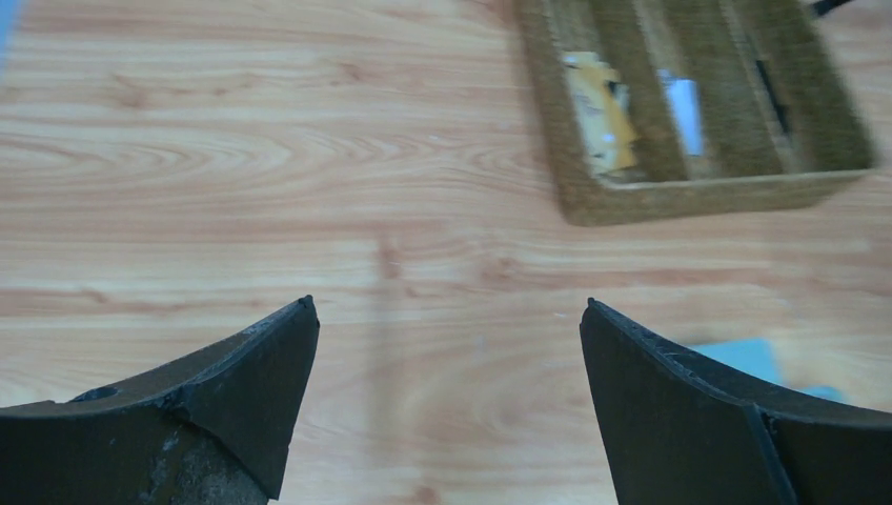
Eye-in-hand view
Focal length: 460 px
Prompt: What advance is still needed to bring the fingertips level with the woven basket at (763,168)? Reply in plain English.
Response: The forward offset of the woven basket from the gripper's fingertips along the approach axis is 0.212 m.

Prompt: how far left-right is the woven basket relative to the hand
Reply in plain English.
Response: The lateral shift required before the jaws line up with the woven basket is 0.257 m to the right.

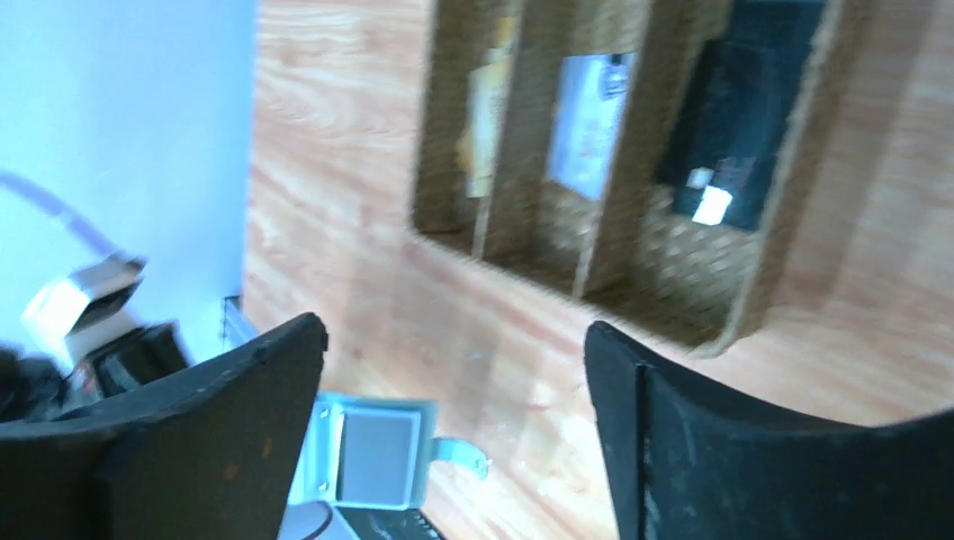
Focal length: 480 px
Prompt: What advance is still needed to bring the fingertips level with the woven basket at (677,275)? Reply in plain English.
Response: The forward offset of the woven basket from the gripper's fingertips along the approach axis is 0.111 m.

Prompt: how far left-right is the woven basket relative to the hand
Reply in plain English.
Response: The lateral shift required before the jaws line up with the woven basket is 0.136 m to the right.

